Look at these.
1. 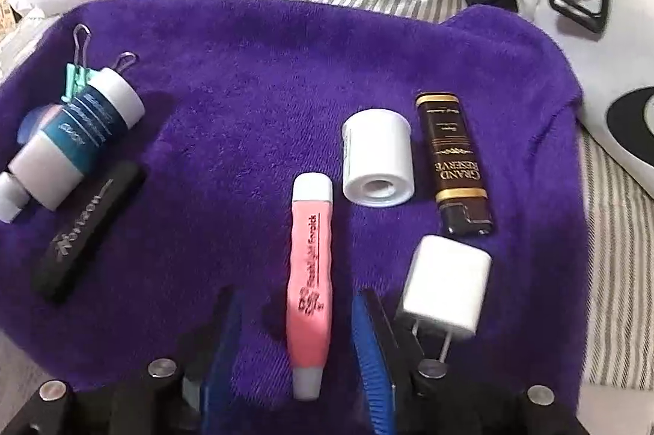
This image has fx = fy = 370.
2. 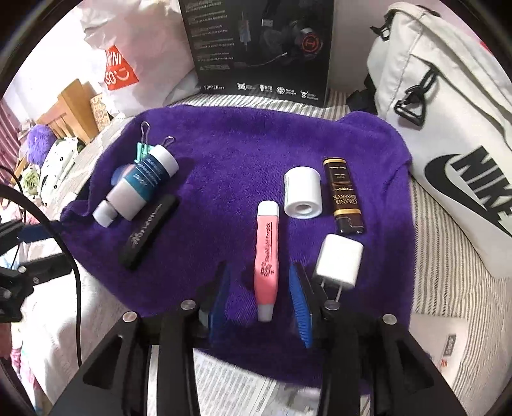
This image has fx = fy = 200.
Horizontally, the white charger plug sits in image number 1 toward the right.
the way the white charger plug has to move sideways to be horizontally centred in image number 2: left.
